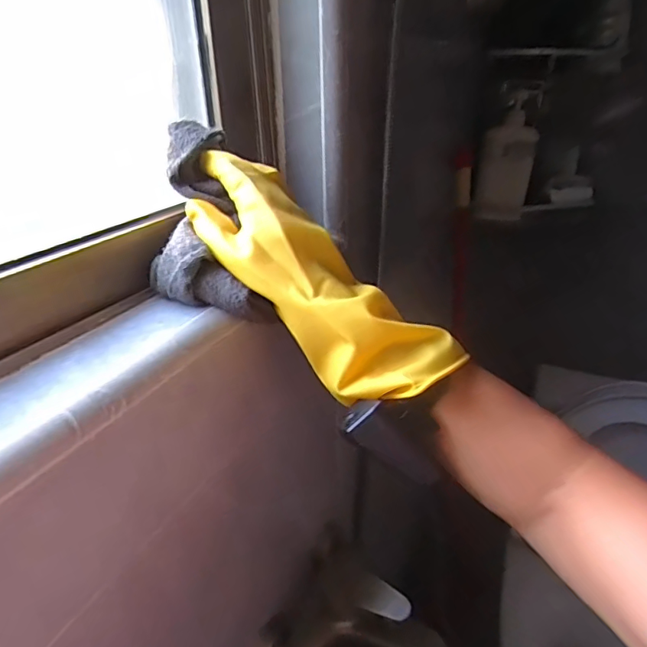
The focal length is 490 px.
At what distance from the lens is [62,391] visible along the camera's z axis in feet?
0.90

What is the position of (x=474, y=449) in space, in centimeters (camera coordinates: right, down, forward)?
(10.0, 8.4, 32.7)

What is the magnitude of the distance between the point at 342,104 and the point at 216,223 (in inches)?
7.59

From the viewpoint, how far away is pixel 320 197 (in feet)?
1.63

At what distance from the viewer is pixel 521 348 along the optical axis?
56.80 inches

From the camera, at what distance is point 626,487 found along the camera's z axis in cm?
29.9

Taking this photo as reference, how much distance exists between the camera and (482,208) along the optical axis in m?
1.07

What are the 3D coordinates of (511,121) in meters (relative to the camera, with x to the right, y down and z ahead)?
(0.367, -0.394, 0.963)

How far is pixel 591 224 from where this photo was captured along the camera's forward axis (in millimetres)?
1054

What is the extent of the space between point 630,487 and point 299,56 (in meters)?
0.43

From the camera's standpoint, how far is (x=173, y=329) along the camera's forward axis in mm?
333

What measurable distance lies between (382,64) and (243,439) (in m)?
0.39

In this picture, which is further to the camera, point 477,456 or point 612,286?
point 612,286

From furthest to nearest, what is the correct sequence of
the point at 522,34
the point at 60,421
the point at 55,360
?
the point at 522,34, the point at 55,360, the point at 60,421

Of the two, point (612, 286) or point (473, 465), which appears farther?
point (612, 286)

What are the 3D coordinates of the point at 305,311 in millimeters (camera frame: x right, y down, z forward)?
(-12, -8, 337)

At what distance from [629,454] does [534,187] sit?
0.61 m

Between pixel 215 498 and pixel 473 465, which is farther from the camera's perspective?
pixel 215 498

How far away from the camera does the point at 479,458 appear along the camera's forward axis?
1.073ft

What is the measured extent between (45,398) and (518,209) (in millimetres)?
1001

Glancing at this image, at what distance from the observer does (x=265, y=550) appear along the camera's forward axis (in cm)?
48.8

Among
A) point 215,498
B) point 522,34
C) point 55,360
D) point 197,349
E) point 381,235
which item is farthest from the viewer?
point 522,34

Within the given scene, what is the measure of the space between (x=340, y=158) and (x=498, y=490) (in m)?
0.33
